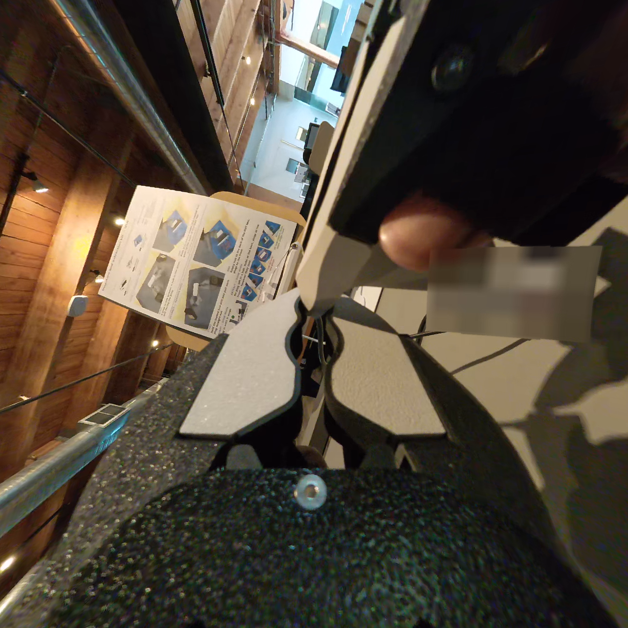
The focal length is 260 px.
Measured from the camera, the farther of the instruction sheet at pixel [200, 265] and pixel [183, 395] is the instruction sheet at pixel [200, 265].
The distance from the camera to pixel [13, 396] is 2.88 m.
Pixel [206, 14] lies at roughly 4.16 m from the camera.
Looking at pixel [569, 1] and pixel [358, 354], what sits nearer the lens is pixel [569, 1].
